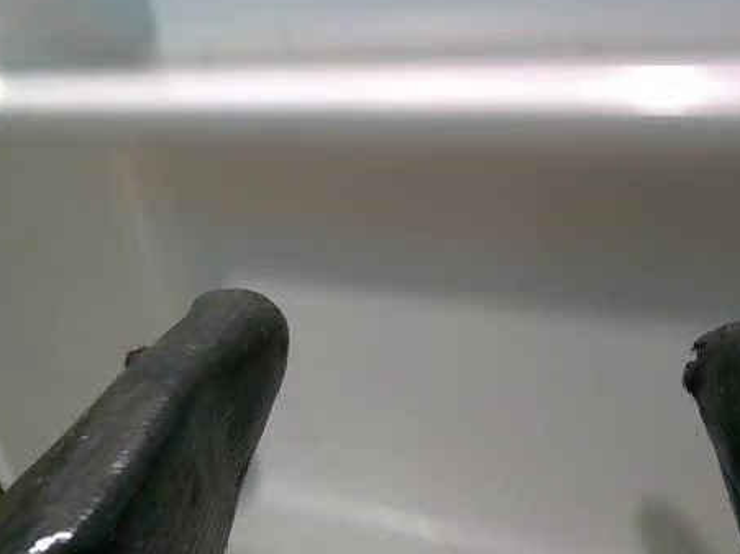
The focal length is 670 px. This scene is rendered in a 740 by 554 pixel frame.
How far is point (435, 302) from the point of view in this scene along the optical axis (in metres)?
0.191

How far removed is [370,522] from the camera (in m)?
0.238

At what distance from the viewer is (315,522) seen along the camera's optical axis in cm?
24.2

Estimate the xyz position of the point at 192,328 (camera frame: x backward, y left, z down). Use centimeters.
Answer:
(-8.6, 2.3, 0.7)

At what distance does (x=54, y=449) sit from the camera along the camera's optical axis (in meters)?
0.065

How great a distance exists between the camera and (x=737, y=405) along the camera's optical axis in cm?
8.3

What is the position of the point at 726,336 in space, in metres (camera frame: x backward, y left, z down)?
(-0.089, -0.051, 0.009)

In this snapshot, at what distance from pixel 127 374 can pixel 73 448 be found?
0.042 ft

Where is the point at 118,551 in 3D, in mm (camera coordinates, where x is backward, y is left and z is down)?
(-57, 22, 24)

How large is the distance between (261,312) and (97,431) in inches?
1.32

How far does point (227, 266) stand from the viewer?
0.751ft

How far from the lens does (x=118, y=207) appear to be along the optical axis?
0.764 feet

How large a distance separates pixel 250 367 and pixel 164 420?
2.3cm

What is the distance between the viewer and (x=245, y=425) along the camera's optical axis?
0.087 meters

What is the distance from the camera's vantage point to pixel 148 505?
0.200ft

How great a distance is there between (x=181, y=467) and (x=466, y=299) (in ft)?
0.421

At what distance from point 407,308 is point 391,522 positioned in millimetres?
89
